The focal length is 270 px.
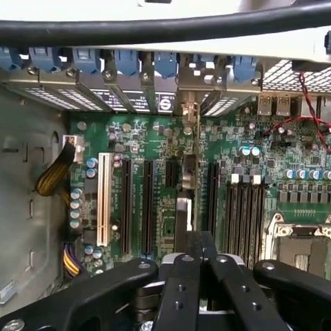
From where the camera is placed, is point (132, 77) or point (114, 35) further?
point (132, 77)

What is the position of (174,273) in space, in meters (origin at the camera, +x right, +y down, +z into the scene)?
(0.003, 0.040, 0.099)

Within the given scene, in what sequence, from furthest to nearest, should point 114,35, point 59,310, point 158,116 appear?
point 158,116 → point 114,35 → point 59,310

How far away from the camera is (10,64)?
0.140 m

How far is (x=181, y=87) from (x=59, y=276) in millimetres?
215

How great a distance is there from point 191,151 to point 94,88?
0.124 metres

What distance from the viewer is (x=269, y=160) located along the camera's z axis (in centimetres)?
26.2

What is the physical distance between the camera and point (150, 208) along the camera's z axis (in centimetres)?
26.0

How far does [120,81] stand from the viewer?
15.1 cm

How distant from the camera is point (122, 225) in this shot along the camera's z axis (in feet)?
0.845

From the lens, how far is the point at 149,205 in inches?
10.20

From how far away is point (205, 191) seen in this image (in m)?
0.263

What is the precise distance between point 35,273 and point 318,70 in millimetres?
239

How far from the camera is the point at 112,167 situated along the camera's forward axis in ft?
0.852

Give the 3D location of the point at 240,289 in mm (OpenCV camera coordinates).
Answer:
(24, 40, 85)

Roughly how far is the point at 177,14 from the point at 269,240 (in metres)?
0.229

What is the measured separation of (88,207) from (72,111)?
92 mm

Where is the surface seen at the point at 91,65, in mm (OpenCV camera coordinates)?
(-37, -50, 138)

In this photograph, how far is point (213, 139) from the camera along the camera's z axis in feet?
0.858

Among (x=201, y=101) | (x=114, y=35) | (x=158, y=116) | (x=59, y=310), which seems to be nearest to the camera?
(x=59, y=310)

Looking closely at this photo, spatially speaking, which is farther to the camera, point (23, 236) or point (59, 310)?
point (23, 236)

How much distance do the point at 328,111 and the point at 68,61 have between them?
0.696ft

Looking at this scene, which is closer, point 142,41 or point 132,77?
point 142,41
